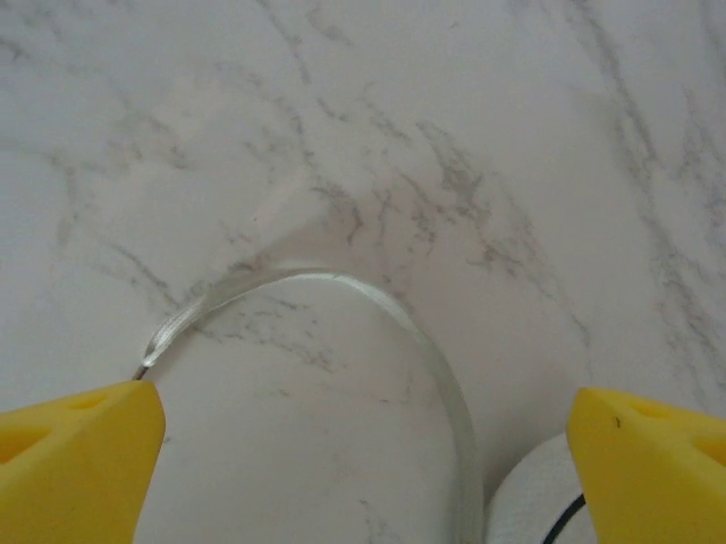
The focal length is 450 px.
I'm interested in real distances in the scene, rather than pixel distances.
How far is it from point <114, 286> over to point <583, 246>? Tell me briefly.
=> 20.3 centimeters
Which of these is closer to the viewer: point <73, 438> or point <529, 139>? Answer in a sentence.
=> It's point <73, 438>.
Of point <114, 286> and point <263, 113>, which has the smaller depth? Answer in a sentence.
=> Point <114, 286> is the nearer one.
Is point <583, 246> nearer the camera than point <295, 266>, or is it the reverse? Answer in a sentence.
=> Point <295, 266> is the nearer one.
Camera-to-point <117, 270> range? Tell me briefly.
=> 13.9 centimeters.
dist point <529, 139> to point <73, 438>? Answer in a sentence.
=> I'd say 20.6 centimeters.
What's the spatial distance between point <295, 266> and point <263, 113>? Tell me briefly.
=> Somewhere around 5.7 centimeters.
